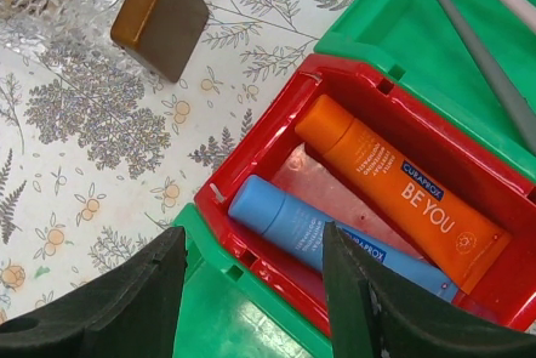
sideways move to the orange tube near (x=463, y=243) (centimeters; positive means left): -12.5
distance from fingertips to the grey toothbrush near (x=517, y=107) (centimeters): 21.4
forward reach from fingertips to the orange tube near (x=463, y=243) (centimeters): 7.2
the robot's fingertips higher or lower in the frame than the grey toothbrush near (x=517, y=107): lower
